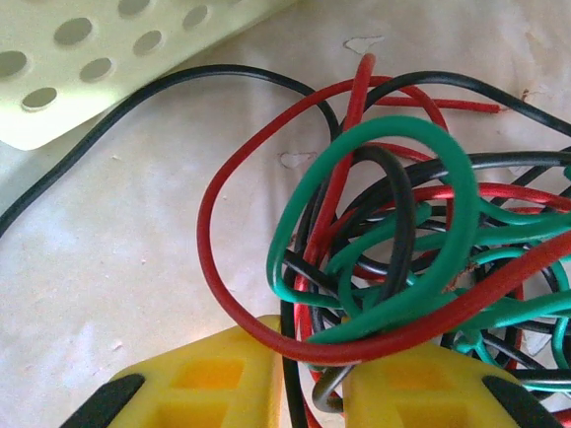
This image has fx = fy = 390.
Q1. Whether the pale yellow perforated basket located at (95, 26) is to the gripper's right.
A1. no

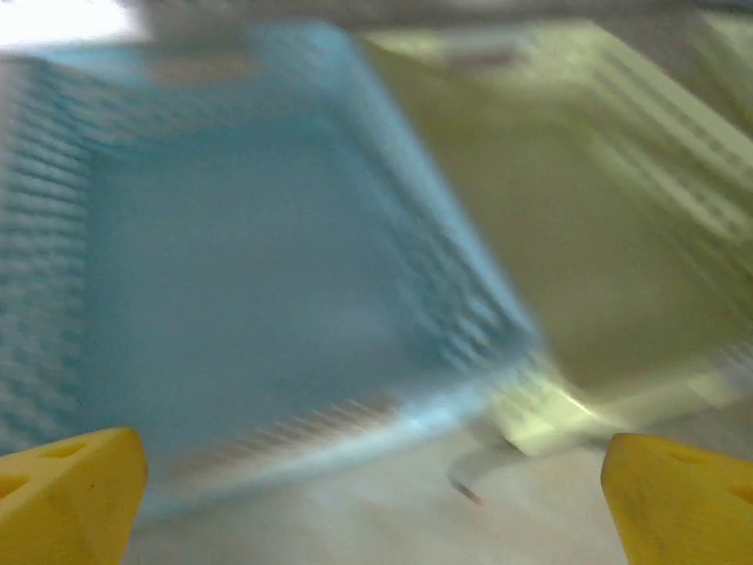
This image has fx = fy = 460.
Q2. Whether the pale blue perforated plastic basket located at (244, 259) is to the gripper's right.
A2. no

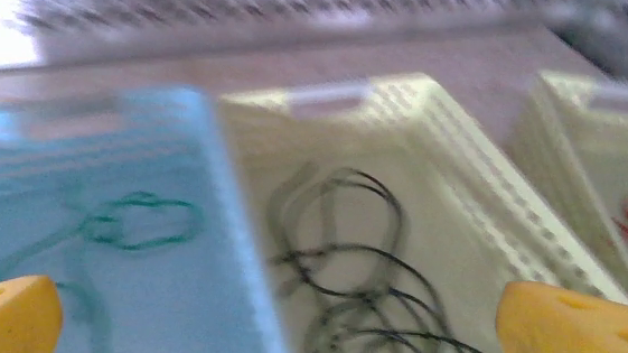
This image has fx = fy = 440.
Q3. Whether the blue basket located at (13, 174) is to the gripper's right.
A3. no

